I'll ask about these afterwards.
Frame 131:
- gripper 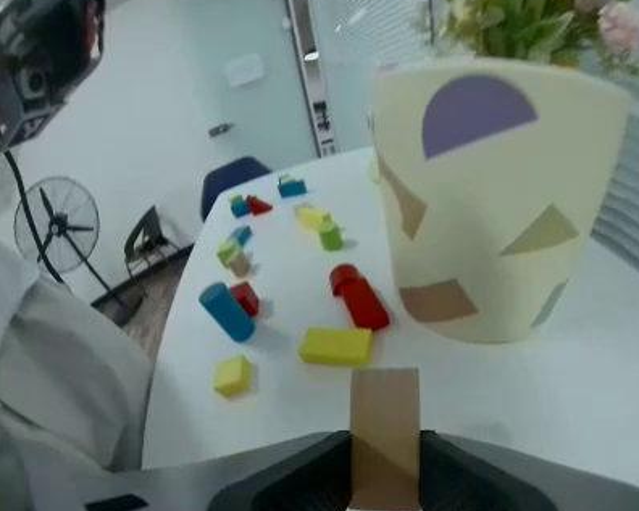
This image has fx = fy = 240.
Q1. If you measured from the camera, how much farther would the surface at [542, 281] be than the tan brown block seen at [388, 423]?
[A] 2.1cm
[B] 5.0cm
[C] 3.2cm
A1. [C]

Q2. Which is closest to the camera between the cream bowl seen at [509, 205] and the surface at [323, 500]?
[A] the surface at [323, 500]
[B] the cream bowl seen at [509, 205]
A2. [A]

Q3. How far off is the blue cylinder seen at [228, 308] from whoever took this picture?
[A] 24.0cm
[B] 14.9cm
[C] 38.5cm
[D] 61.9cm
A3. [A]

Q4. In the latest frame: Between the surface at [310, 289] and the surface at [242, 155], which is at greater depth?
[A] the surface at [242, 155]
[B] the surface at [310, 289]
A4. [A]

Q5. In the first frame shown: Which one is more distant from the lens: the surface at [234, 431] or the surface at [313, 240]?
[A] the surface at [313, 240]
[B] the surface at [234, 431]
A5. [A]

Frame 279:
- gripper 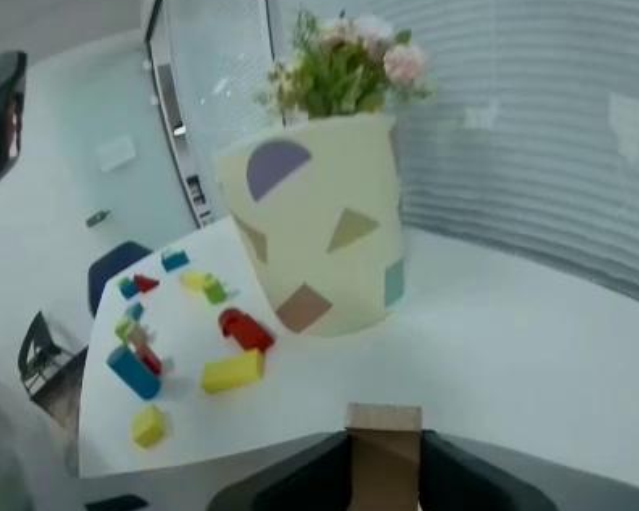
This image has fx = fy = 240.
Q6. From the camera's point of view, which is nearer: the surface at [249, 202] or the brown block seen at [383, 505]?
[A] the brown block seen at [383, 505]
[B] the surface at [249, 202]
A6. [A]

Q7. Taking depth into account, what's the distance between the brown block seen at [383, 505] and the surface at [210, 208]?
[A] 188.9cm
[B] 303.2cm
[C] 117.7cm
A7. [A]

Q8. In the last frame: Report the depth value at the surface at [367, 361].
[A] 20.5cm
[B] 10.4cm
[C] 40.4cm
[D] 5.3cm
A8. [A]

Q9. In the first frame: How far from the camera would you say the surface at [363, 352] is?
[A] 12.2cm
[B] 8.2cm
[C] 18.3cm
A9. [C]

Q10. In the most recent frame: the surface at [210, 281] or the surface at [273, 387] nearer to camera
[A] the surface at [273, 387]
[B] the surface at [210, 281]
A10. [A]

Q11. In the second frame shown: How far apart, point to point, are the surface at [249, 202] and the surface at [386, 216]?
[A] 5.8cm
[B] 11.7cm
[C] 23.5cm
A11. [B]

